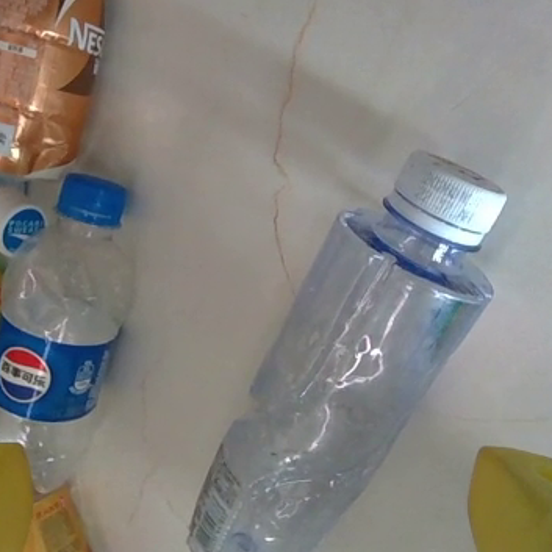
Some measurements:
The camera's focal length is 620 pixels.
How should I move, left or right, to get my gripper in line with the Pepsi bottle @ <50, 335>?
Answer:
left
Along the line the hand is pointing, how far ahead of the fingertips does the Pepsi bottle @ <50, 335> lie? No need to be exact.
Answer:
162 millimetres
